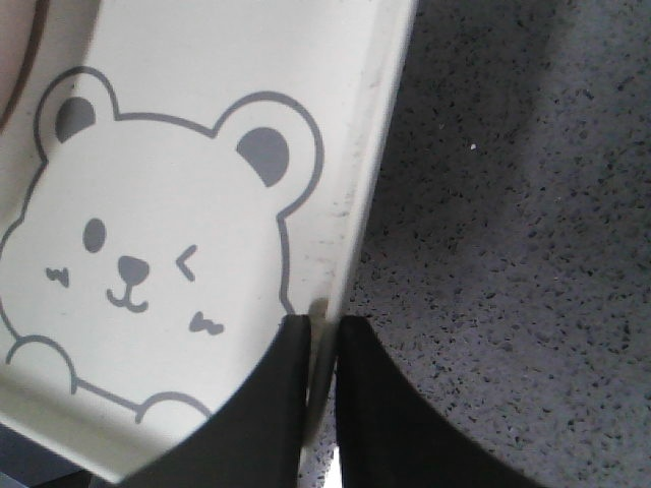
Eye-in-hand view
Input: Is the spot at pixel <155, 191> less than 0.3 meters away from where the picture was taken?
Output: yep
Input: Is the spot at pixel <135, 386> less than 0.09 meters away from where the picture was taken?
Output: nope
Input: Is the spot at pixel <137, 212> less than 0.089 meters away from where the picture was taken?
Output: nope
